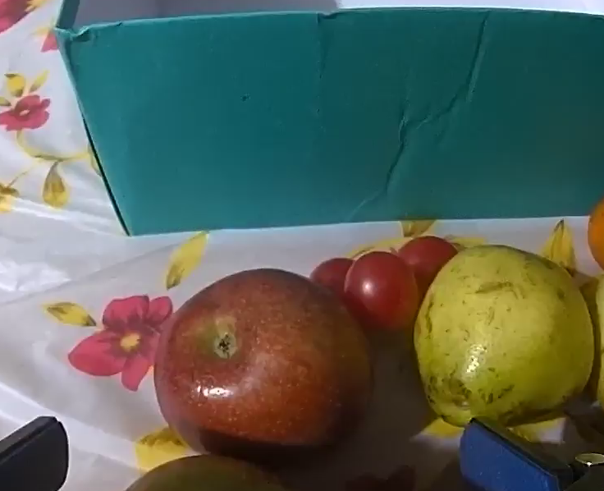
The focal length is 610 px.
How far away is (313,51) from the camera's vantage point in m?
0.17

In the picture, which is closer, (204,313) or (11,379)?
(204,313)

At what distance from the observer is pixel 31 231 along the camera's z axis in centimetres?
25.1

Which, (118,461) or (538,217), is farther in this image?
(538,217)

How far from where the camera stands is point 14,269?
0.785 ft

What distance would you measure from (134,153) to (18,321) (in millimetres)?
86

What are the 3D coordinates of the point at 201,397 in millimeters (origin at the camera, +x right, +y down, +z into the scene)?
(-28, 42, 165)

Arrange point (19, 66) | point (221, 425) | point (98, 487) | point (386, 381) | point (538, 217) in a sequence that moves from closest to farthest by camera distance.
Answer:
point (221, 425) < point (98, 487) < point (386, 381) < point (538, 217) < point (19, 66)

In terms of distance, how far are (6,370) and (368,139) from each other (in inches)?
6.25

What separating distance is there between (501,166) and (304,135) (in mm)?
78

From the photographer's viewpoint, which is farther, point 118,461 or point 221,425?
point 118,461

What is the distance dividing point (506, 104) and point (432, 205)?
58 mm

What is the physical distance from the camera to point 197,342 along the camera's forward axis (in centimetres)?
17.3

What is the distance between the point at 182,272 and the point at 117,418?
0.06 m

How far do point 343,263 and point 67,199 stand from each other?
0.13 meters

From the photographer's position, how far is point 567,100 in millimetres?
195

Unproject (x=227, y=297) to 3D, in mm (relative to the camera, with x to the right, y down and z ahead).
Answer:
(-22, 15, 178)

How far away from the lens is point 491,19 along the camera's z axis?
0.543 ft

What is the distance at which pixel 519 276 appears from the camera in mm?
175

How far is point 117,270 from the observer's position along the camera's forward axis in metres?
0.24

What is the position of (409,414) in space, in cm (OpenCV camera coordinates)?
(3.8, 5.8, 20.6)

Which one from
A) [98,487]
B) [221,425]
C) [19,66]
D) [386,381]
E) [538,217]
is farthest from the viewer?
[19,66]

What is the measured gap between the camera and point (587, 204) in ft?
0.81
